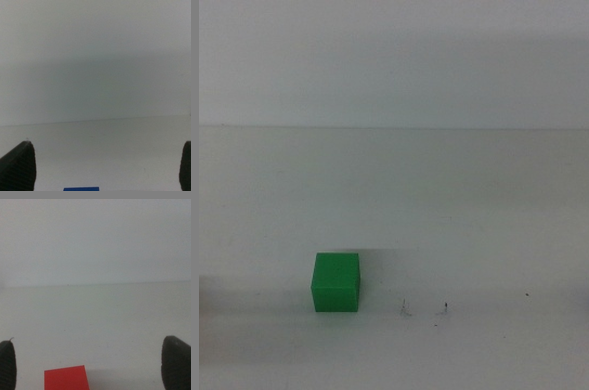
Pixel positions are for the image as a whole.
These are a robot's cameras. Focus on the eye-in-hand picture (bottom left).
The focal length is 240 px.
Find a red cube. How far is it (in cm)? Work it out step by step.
Location: (65, 378)
Edges: (44, 377), (87, 377)
Size in the image = 87 - 44 = 43 px
Actual size ≈ 5.0 cm
Depth = focal length * actual size / size in the image = 240 * 5.0 / 43 = 27.9 cm
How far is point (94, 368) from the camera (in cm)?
36.2
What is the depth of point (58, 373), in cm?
28.6
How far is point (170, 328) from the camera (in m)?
0.448
